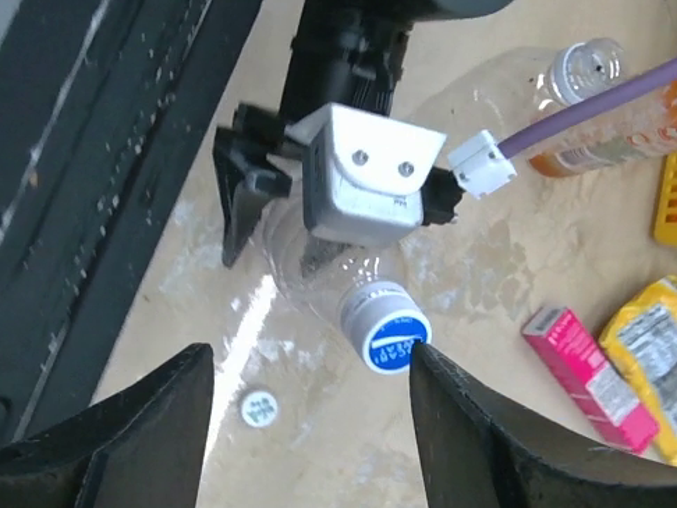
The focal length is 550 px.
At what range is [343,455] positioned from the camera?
44.9cm

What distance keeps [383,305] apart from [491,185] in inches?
2.45

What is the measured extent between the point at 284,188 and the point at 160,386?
0.513 ft

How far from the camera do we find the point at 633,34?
1.802 feet

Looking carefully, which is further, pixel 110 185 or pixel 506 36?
pixel 506 36

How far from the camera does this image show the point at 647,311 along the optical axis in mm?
510

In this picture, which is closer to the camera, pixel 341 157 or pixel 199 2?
pixel 341 157

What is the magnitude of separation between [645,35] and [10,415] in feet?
2.13

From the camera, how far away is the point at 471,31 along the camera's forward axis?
0.49m

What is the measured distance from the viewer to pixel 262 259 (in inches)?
16.95

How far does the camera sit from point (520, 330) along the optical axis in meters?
0.50

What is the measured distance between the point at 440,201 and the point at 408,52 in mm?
294

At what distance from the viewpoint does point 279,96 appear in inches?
17.26

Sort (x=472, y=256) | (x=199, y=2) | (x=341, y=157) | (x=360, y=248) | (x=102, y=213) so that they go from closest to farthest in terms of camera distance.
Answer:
(x=341, y=157) < (x=360, y=248) < (x=102, y=213) < (x=199, y=2) < (x=472, y=256)

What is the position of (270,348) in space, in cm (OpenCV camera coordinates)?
(-5.4, 7.6, 43.2)

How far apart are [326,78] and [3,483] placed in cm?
24.4

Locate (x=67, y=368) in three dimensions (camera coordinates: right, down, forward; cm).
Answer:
(-19.7, 8.3, 38.5)

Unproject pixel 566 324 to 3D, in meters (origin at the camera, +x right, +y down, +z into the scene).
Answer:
(0.198, 0.062, 0.480)

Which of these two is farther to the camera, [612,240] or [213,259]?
[612,240]

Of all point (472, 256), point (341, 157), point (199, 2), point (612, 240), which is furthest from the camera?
point (612, 240)

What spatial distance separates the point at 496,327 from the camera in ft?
1.63

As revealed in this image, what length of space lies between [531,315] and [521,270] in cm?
4.3

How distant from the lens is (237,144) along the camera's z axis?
28.8 centimetres
